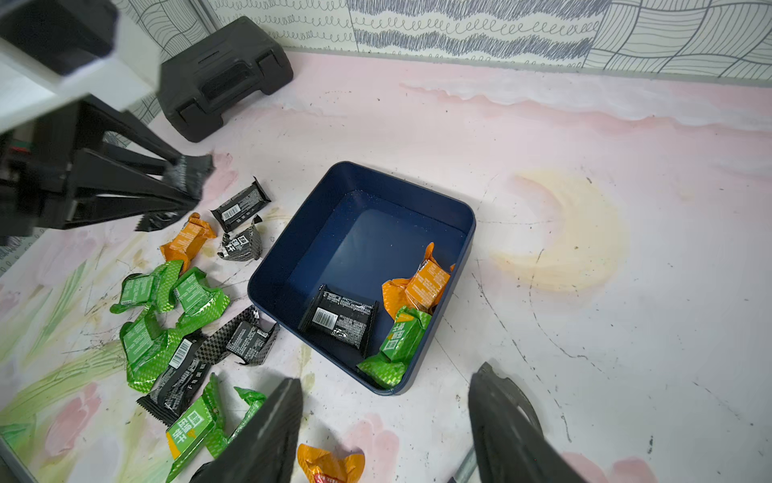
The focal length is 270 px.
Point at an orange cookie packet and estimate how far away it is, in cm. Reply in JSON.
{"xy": [416, 292], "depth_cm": 28.1}
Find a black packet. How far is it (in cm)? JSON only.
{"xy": [339, 316], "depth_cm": 28.6}
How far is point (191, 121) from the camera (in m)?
0.47
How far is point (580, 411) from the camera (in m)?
0.23
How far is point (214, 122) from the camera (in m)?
0.50
